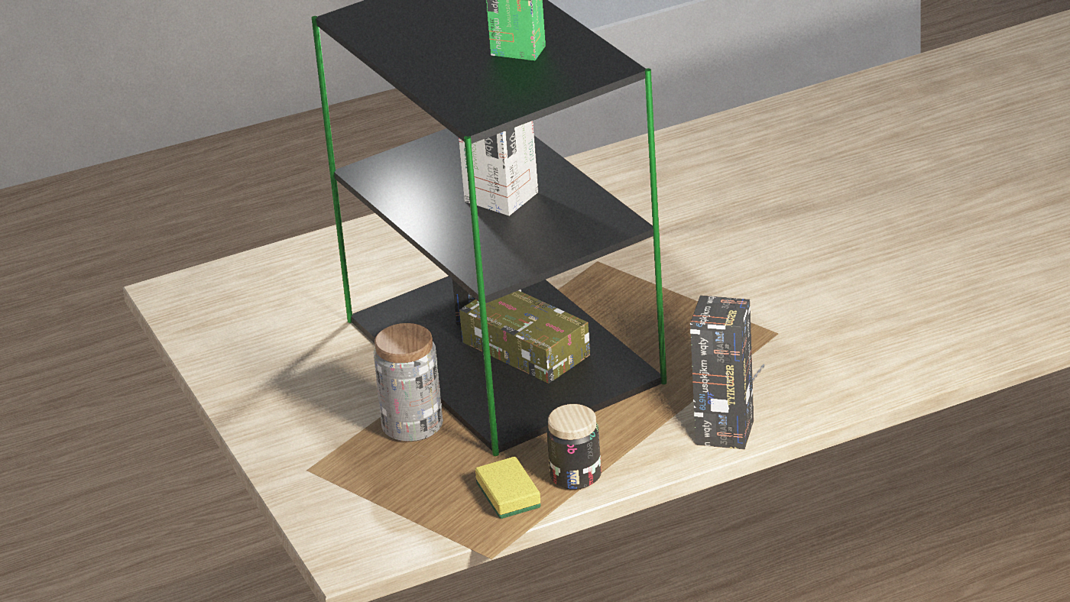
In this photo, of the jar at [407, 382] and point [567, 150], the more distant one is point [567, 150].
The camera sees the box at [722, 371] at a depth of 414 cm.
A string stretched from point [489, 331] to the sponge at [507, 487] would measure 33 cm.
The distance from the camera to point [423, 97] is 405 cm.
Between point [489, 331] and point [588, 538], the one that lies farther from the camera is point [588, 538].
The distance separating the jar at [407, 382] and the box at [722, 371] is roughly 42 cm.
